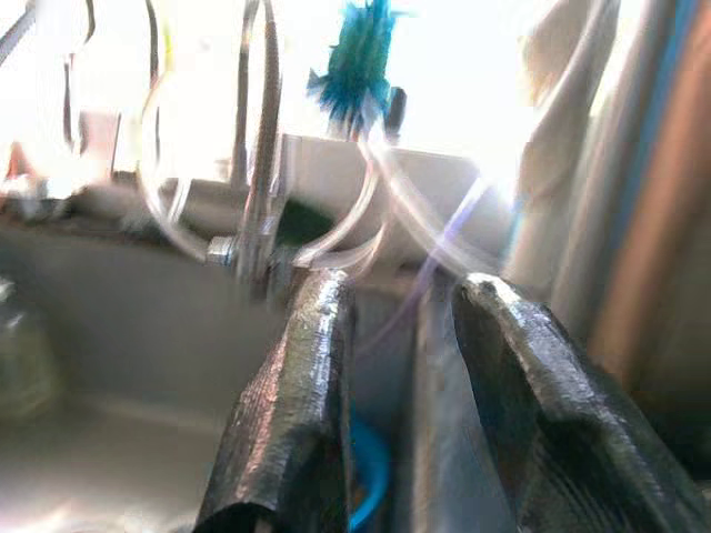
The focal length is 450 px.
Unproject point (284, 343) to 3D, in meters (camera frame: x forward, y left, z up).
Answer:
(0.068, 0.010, -0.013)

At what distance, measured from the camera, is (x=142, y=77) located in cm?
51.3

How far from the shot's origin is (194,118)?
477 millimetres

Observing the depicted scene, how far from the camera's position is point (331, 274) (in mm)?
94

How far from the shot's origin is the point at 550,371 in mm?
62

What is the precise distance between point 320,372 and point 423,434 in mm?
194

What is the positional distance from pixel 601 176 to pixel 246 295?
22.1 centimetres

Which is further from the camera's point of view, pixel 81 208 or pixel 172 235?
pixel 81 208

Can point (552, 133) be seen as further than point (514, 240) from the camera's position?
No

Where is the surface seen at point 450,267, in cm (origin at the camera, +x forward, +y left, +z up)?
(43.1, -9.7, -0.6)

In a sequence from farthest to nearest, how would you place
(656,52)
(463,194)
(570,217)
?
1. (463,194)
2. (570,217)
3. (656,52)

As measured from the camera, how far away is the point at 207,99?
18.50 inches

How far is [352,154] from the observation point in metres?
0.45

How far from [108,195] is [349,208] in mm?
304

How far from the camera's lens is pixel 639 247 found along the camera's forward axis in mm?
210

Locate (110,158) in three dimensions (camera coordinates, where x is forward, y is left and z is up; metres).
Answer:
(0.531, 0.288, 0.123)

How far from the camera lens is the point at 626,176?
0.21 meters

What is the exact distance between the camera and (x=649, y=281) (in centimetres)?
21.2

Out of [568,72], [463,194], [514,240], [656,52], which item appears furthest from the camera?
[463,194]

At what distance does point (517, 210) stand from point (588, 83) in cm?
10.1

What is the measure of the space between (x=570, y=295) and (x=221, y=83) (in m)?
0.40

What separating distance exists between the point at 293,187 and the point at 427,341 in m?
0.23

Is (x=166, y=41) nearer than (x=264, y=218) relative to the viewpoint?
No
